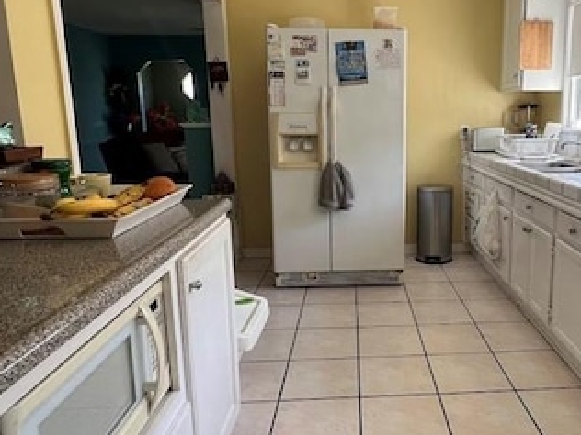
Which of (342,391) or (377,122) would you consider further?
(377,122)

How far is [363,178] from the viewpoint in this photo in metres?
3.11

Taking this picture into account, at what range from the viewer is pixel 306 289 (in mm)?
3348

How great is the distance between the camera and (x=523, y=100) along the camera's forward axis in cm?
349

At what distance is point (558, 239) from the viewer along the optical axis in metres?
1.97

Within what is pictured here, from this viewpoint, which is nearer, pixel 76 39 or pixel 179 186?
pixel 179 186

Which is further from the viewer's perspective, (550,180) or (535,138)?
(535,138)

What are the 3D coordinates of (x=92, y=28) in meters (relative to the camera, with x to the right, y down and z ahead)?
(-2.52, -2.59, 6.85)

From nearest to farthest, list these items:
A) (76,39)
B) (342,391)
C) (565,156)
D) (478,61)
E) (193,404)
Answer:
(193,404) → (342,391) → (565,156) → (478,61) → (76,39)

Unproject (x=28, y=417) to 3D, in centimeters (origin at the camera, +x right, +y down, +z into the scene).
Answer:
(-35, 28, 75)

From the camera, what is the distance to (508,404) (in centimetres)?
183

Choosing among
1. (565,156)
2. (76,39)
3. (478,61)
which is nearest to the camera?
(565,156)

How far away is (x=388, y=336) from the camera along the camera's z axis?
2.51 metres

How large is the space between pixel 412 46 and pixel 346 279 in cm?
190

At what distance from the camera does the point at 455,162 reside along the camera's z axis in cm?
366

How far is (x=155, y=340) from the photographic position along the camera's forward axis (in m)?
1.14

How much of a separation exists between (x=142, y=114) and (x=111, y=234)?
702 cm

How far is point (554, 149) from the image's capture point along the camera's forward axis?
3.00 metres

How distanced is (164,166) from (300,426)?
521 centimetres

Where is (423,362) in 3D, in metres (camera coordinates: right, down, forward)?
(0.68, 0.71, 2.22)

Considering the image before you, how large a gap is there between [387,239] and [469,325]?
0.87 meters

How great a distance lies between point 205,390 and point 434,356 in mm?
1261

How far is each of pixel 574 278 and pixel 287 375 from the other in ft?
4.56
